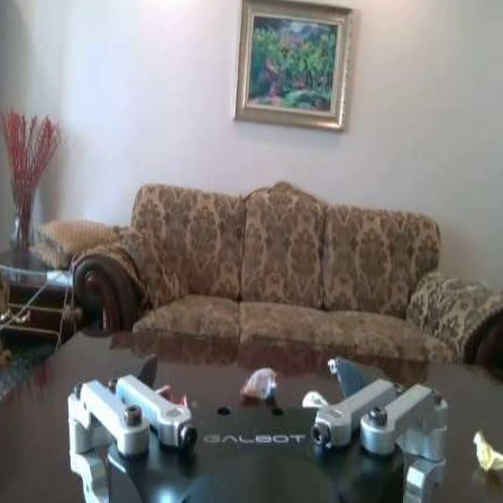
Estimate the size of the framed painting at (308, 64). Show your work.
Real size ≈ 78.8 cm
Edges: (239, 59), (348, 67)
Size in the image = √((348 − 239)² + (67 − 59)²) = 109 px
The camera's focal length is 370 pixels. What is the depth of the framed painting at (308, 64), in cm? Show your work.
Distance = focal length × real size ÷ size in the image = 370 × 78.8 ÷ 109 = 267.5 cm
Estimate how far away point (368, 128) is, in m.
2.68
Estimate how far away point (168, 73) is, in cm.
268.6
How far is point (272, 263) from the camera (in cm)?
240.3
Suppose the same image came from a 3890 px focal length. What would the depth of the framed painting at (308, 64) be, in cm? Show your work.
Distance = focal length × real size ÷ size in the image = 3890 × 78.8 ÷ 109 = 2812.2 cm
